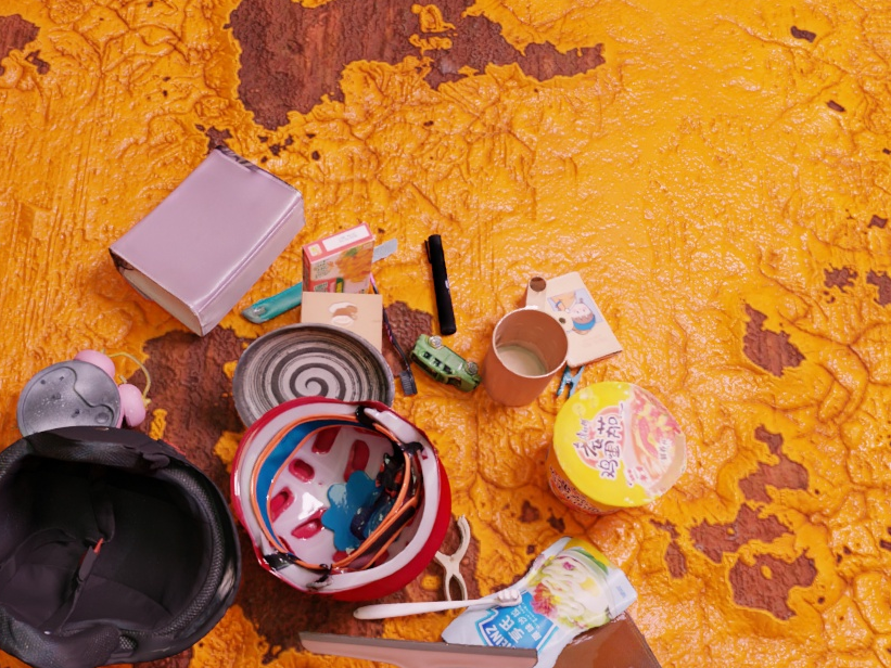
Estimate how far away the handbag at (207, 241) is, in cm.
118.9
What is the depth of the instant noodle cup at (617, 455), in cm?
108.9
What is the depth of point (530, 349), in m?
1.097
